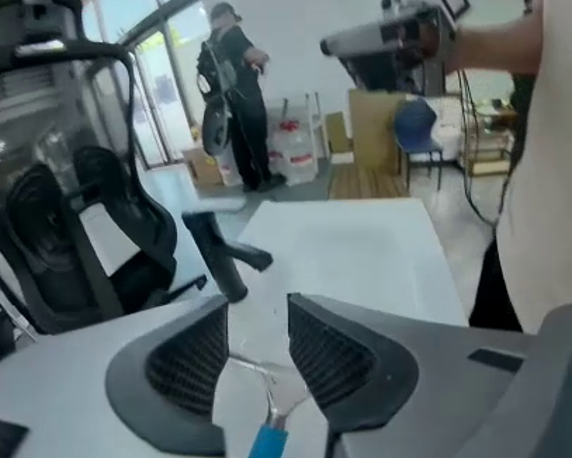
The person at <231, 97> is how far from the camera? I need it in centimetres.
Answer: 135.3
Distance of the spot at <434, 45> relative to the person at <231, 97>? I need it in centimetres.
Answer: 153.3
What's the camera depth reading for the spot at <363, 110>? I need it in centimetres.
Answer: 197.7
What distance separates the spot at <392, 166> from the camera? I need it in centimetres.
Answer: 224.2
What depth does the camera see the spot at <434, 45> at? I need it in centimetres.
Answer: 16.5
The spot at <255, 389> and the spot at <225, 288>: how much farther off is the second one? I need it in centimetres.
Answer: 8.4
